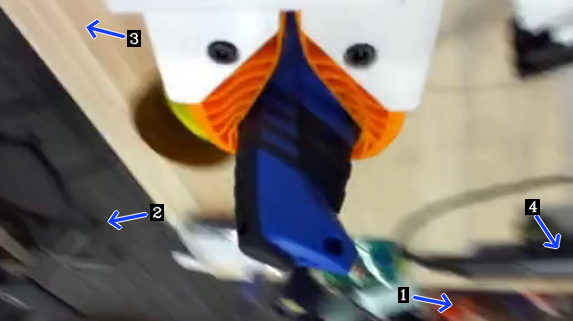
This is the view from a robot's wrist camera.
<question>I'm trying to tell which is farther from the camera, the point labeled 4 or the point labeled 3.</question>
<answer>The point labeled 3</answer>
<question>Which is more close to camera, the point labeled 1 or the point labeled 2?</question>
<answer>The point labeled 1</answer>
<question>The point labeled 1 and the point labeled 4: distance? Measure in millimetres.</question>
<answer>1131 mm</answer>
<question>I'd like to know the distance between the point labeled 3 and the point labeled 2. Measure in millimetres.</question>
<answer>2231 mm</answer>
